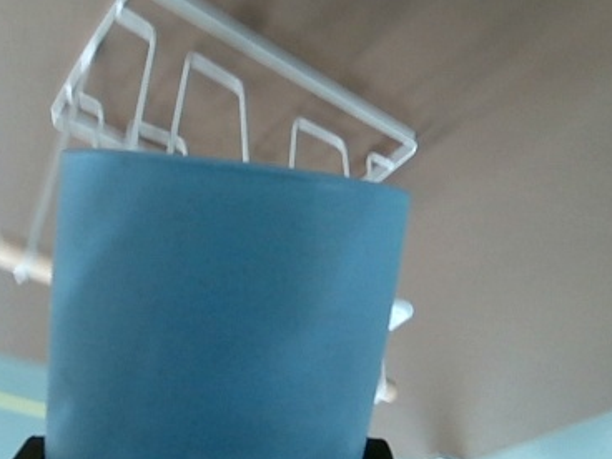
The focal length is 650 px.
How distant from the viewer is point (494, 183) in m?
0.513

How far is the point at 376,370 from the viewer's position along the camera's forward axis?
127 millimetres

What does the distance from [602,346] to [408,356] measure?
20.8cm

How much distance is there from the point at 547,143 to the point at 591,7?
11.4 cm

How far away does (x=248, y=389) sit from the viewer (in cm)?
10.9

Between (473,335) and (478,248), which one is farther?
(473,335)

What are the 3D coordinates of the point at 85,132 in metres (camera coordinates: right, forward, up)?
(-0.157, 0.446, 0.069)

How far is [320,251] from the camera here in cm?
10.8

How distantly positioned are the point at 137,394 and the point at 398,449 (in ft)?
3.069

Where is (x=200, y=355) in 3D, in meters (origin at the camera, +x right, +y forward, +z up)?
(-0.018, 0.106, -0.021)

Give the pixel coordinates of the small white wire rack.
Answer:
(210, 87)

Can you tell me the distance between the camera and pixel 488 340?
714 millimetres

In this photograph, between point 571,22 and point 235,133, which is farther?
point 235,133

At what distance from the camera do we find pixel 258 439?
0.112m

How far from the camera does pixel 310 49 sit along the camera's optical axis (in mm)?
404

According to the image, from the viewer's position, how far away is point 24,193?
1.651 ft

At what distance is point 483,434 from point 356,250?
899 mm

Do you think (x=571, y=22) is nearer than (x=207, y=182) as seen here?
No
